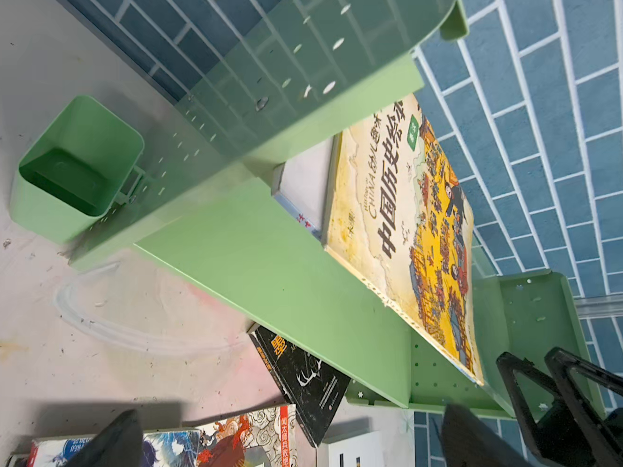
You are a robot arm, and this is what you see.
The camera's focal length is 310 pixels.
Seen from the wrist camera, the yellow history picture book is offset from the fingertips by 3.1 in to the right.
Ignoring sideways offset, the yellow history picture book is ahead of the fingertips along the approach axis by 5.7 in.
